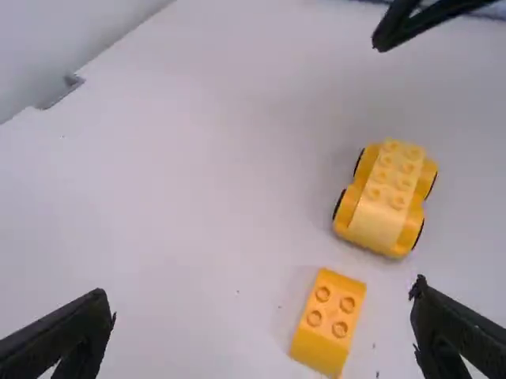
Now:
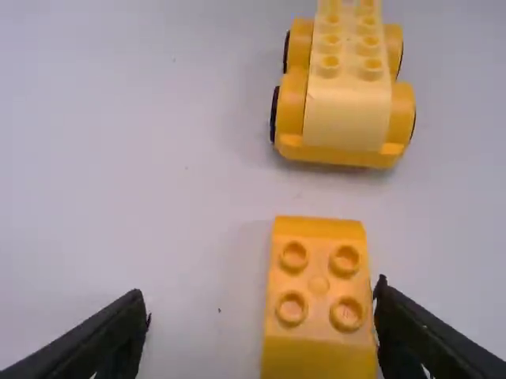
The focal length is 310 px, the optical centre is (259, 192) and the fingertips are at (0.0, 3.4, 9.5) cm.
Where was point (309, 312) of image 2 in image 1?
[322, 323]
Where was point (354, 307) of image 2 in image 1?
[344, 327]
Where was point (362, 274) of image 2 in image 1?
[354, 313]
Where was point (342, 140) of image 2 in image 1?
[371, 236]
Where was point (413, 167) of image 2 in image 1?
[418, 260]
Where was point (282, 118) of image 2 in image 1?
[341, 212]
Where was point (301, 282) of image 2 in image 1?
[323, 307]
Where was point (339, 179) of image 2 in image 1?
[366, 256]
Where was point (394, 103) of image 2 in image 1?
[406, 224]
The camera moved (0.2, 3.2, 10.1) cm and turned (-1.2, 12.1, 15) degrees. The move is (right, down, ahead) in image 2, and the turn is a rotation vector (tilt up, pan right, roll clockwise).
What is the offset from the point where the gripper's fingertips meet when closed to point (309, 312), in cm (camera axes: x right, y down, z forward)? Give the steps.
Same point in image 1: (322, 323)
Lens distortion: small
Without the rotation = (322, 323) rotated by (1.2, -12.1, -15) degrees = (286, 300)
Parallax in x = 286 - 309 = -23 px
Pixels from centre = 286 - 259 = 27 px
Depth = (focal length * move right - pixels from centre * move ahead) / parallax = (310 * 0.2 - 27 * 10.1) / (-23) = (62 - 272.7) / (-23) = -210.7 / (-23) = 9.2 cm
Right of the camera = (x - centre x) * depth / focal length = (309 - 259) * 9.2 / 310 = 1.5 cm
Down from the camera = (y - centre y) * depth / focal length = (312 - 192) * 9.2 / 310 = 3.6 cm
Offset = (right, down, depth) - fingertips = (1.5, 3.6, 9.2) - (0.0, 3.4, 9.5) = (1.5, 0.2, -0.3) cm
Between the fingers? yes
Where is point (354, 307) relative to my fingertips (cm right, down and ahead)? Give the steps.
Same point in image 1: (344, 327)
Lens distortion: small
Without the rotation = (344, 327) rotated by (1.2, -12.1, -15) degrees = (306, 297)
Parallax in x = 306 - 354 = -48 px
Pixels from centre = 306 - 259 = 47 px
Depth = (focal length * move right - pixels from centre * move ahead) / parallax = (310 * 0.2 - 47 * 10.1) / (-48) = (62 - 474.7) / (-48) = -412.7 / (-48) = 8.6 cm
Right of the camera = (x - centre x) * depth / focal length = (354 - 259) * 8.6 / 310 = 2.6 cm
Down from the camera = (y - centre y) * depth / focal length = (307 - 192) * 8.6 / 310 = 3.2 cm
Offset = (right, down, depth) - fingertips = (2.6, 3.2, 8.6) - (0.0, 3.4, 9.5) = (2.6, -0.2, -0.9) cm
Between the fingers? maybe
